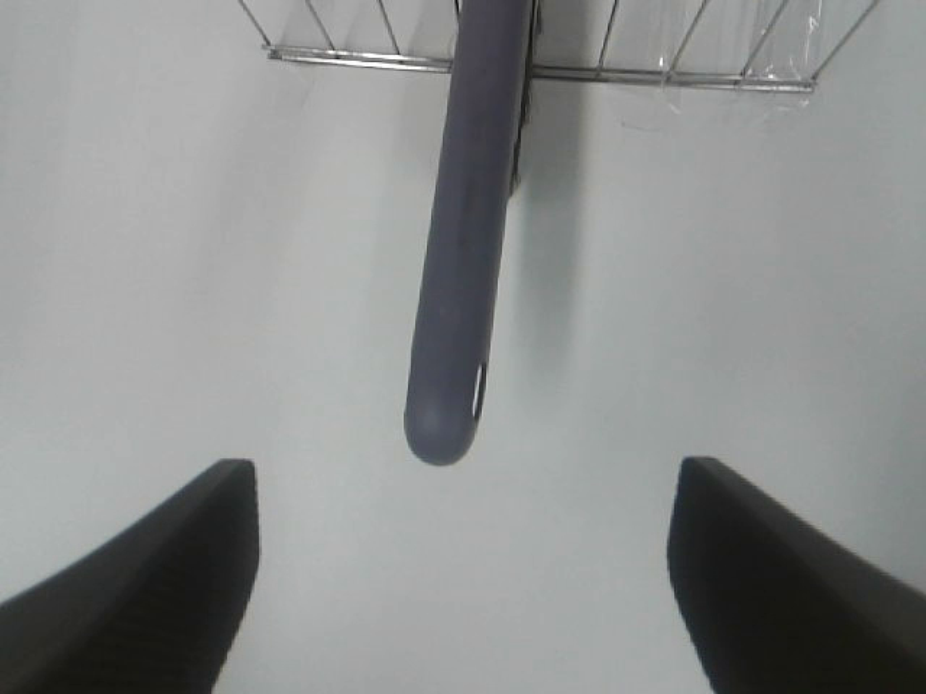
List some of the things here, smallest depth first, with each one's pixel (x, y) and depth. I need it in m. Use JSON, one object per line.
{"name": "dark gray cylindrical tube", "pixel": [457, 294], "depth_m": 0.260}
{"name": "metal wire rack", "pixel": [672, 71], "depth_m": 0.393}

